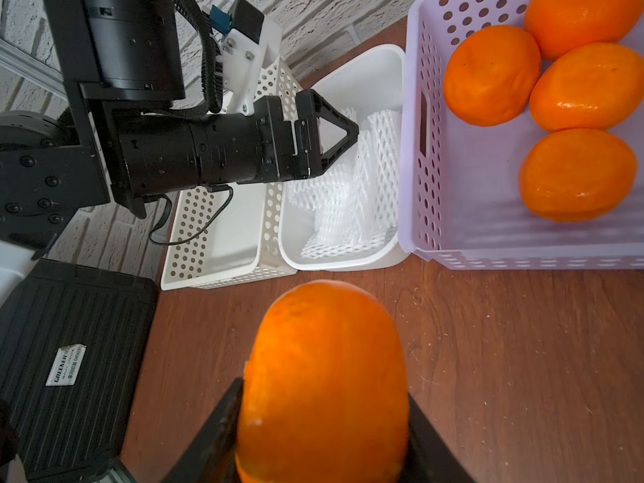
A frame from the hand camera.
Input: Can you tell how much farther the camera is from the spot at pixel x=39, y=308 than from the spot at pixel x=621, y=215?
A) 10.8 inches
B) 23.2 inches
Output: A)
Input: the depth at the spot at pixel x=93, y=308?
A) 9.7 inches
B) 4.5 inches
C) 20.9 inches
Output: C)
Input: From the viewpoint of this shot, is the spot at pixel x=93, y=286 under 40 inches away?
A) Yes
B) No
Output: A)
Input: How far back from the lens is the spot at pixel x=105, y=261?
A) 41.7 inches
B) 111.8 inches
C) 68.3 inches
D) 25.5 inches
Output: D)
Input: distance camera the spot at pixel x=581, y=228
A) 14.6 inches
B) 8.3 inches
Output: B)
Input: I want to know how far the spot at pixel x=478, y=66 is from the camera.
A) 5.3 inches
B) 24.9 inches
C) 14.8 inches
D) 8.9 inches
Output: D)
